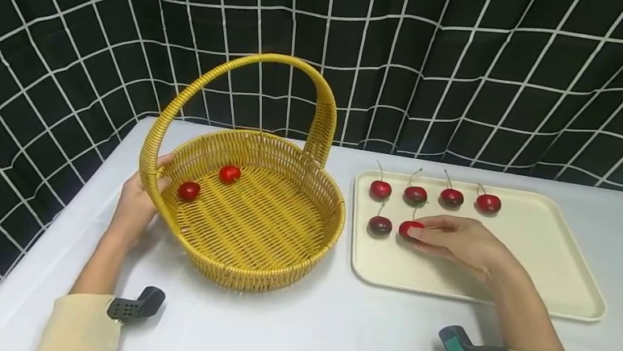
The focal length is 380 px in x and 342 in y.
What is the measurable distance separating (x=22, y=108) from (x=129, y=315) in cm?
36.8

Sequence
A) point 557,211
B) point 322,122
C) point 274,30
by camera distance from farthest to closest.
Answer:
point 557,211, point 274,30, point 322,122

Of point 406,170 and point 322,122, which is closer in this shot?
point 322,122

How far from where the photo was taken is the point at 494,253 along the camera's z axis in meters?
0.46

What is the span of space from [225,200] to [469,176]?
1.269 feet

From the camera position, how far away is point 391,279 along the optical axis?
50.6 cm

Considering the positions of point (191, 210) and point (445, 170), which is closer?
point (191, 210)

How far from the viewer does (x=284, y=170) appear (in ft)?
2.01

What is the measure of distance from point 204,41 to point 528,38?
1.499 feet

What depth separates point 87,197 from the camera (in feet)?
1.81

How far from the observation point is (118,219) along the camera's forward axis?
0.44 meters

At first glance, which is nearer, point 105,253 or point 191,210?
point 105,253

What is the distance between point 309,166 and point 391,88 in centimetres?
19.4

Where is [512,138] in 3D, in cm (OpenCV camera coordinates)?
(31.9, -6.7, 65.5)

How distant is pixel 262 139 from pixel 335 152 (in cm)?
15.7

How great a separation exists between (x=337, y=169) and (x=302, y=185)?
3.50 inches

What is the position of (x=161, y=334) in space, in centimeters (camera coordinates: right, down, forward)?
(-16.9, 19.9, 43.0)

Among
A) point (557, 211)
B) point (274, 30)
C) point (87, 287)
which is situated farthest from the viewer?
point (557, 211)

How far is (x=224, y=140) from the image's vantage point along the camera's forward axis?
591 mm

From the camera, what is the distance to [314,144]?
535 mm

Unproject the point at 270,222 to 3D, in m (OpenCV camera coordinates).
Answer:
(-0.059, 0.075, 0.555)

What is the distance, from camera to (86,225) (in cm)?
52.2

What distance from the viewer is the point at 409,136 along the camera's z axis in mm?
679
